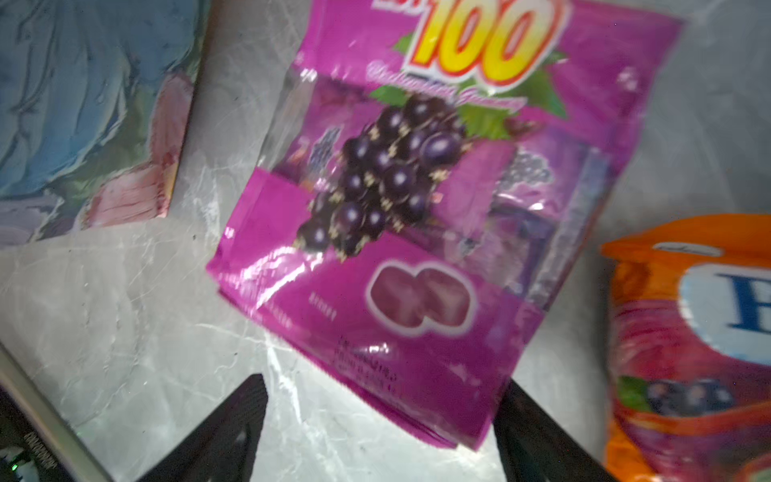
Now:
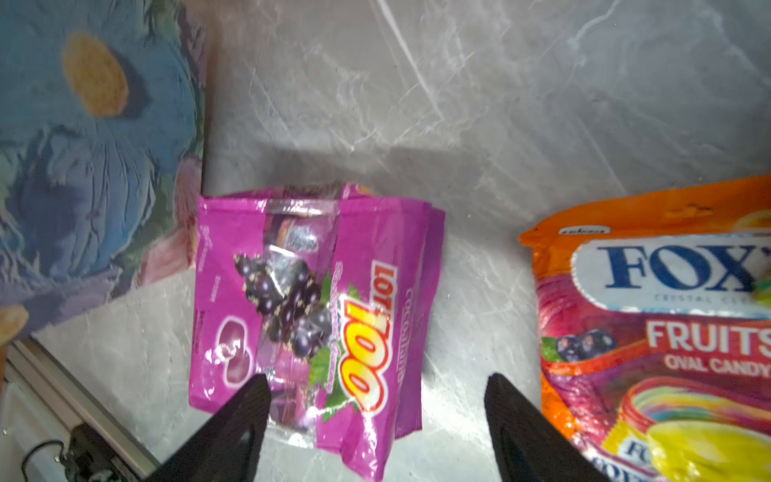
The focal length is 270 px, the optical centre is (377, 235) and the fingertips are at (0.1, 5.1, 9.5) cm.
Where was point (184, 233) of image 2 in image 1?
[157, 171]
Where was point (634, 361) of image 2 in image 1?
[756, 428]
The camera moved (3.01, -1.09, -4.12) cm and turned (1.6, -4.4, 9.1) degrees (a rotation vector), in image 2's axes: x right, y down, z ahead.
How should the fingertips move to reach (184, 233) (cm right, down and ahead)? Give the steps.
In image 1: (157, 171)
Lens distortion: small, but non-square pixels can throw off triangulation
Estimated depth ≈ 24.4 cm
Right of the camera = (x − centre x) × depth ÷ focal length = (184 − 377) × 24.4 ÷ 270 = -17.4 cm
Down from the camera = (y − centre y) × depth ÷ focal length = (233 − 235) × 24.4 ÷ 270 = -0.2 cm
Offset = (right, down, depth) − fingertips = (-17.4, -0.2, 24.4) − (0.1, 5.1, 9.5) = (-17.5, -5.3, 14.9) cm
Would the fingertips close on that exact spot? no
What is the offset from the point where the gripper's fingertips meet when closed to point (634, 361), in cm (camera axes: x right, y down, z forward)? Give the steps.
In image 1: (756, 428)
Lens distortion: small
Without the rotation = (756, 428) rotated by (-1.6, 4.4, -9.1) degrees = (866, 392)
Parallax in x = 866 − 634 = 232 px
Pixels from centre = 866 − 377 = 489 px
Depth = (focal length × move right − pixels from centre × move ahead) ÷ parallax = (270 × 3.01 − 489 × (-4.12)) ÷ 232 = (812.7 − (-2014.68)) ÷ 232 = 2827.38 ÷ 232 = 12.2 cm
Right of the camera ≈ 11.6 cm
Down from the camera ≈ 5.3 cm
Offset = (right, down, depth) − fingertips = (11.6, 5.3, 12.2) − (0.1, 5.1, 9.5) = (11.5, 0.2, 2.7) cm
Would the fingertips close on that exact spot? no
